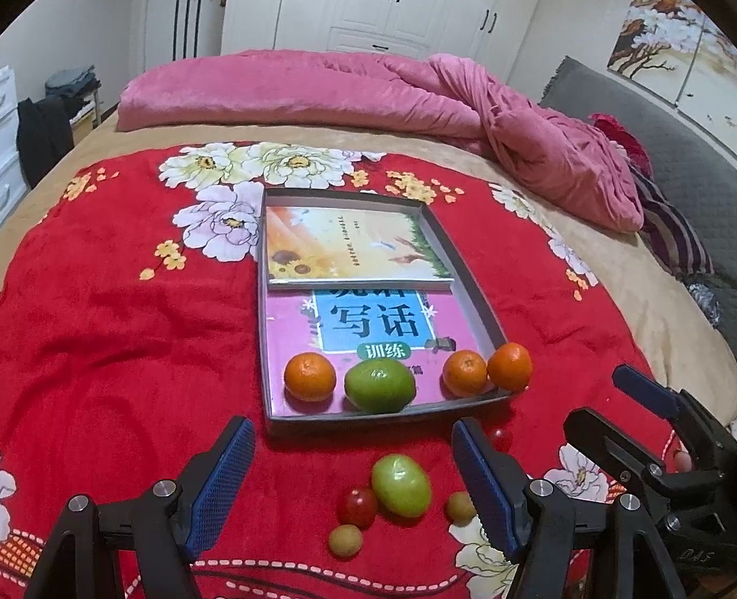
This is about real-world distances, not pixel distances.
The vector from the point at (439, 242) to the point at (480, 352) has a length of 6.4 inches.
The vector from the point at (413, 460) to the point at (547, 335) has a length of 9.8 inches.
The vector from the point at (107, 245) to the point at (198, 192) has a length of 5.6 inches.
Seen from the camera, the point at (413, 460) lies at a depth of 9.2 inches.
